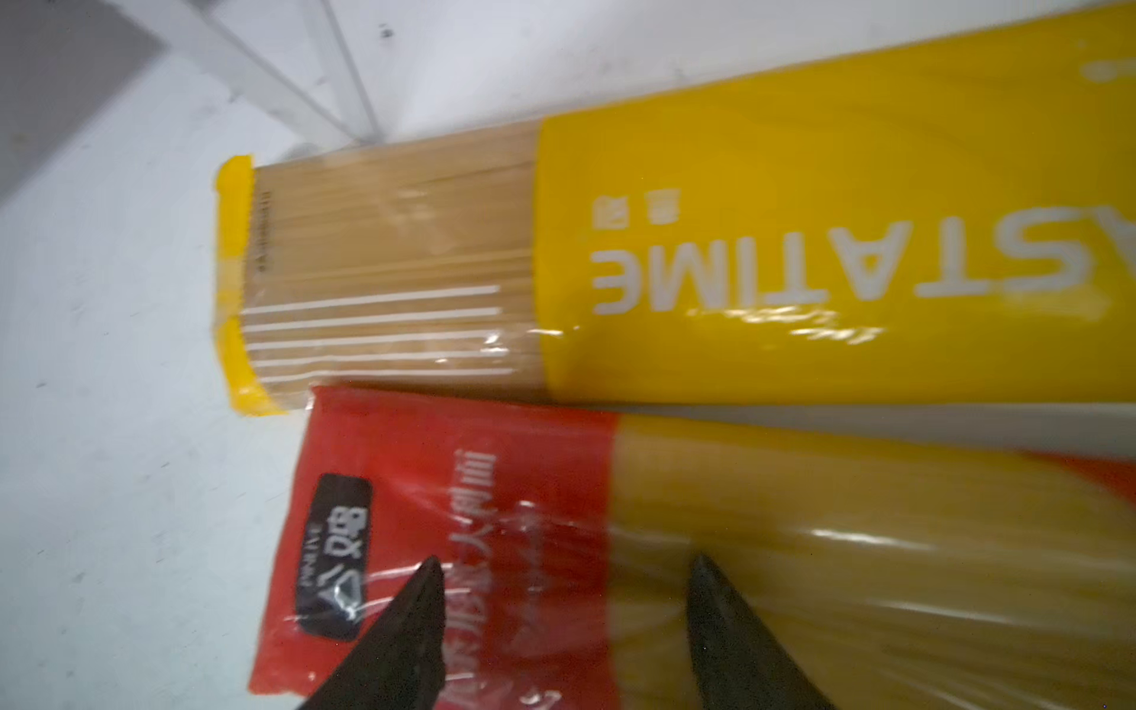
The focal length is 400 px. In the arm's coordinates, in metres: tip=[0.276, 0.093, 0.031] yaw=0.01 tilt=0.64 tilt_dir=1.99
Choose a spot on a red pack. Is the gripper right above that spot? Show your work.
Red pack: at (491, 491)
Spot straight below the gripper: (561, 577)
Gap right in the picture ≈ -0.017 m
Gap up in the picture ≈ 0.017 m
Picture right, in the arm's axes = (cos(yaw), sin(yaw)) = (cos(0.01), sin(0.01)) = (1.000, 0.010)
Picture up, in the arm's axes = (-sin(yaw), cos(yaw)) = (-0.010, 1.000)
Move = gap right × picture right + gap up × picture up = -0.017 × (1.000, 0.010) + 0.017 × (-0.010, 1.000) = (-0.017, 0.017) m
Goal = tip + move = (0.276, 0.093) + (-0.017, 0.017) = (0.259, 0.110) m
Length of the move = √((-0.017)² + 0.017²) = 0.024 m
Lined up (within 0.02 m)? 0.024 ≥ 0.02, so no
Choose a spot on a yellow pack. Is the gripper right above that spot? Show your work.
Yellow pack: at (799, 246)
Spot straight below the gripper: (561, 577)
Gap right in the picture ≈ 0.054 m
Gap up in the picture ≈ 0.069 m
Picture right, in the arm's axes = (cos(yaw), sin(yaw)) = (cos(0.01), sin(0.01)) = (1.000, 0.010)
Picture up, in the arm's axes = (-sin(yaw), cos(yaw)) = (-0.010, 1.000)
Move = gap right × picture right + gap up × picture up = 0.054 × (1.000, 0.010) + 0.069 × (-0.010, 1.000) = (0.053, 0.070) m
Goal = tip + move = (0.276, 0.093) + (0.053, 0.070) = (0.329, 0.163) m
Length of the move = √(0.053² + 0.070²) = 0.088 m
Lined up (within 0.02 m)? 0.088 ≥ 0.02, so no
